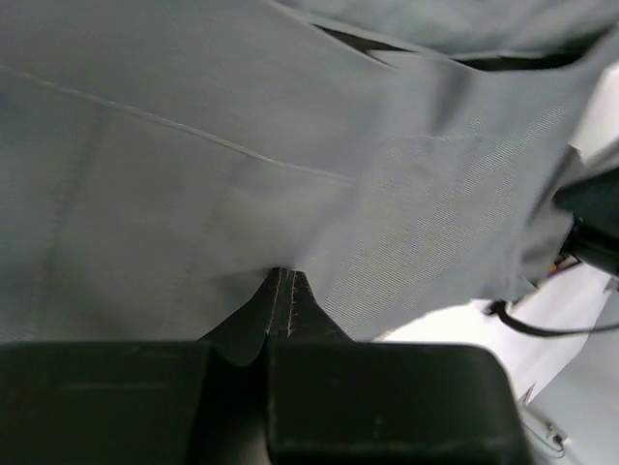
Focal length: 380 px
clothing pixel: (242, 116)
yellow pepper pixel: not in the image
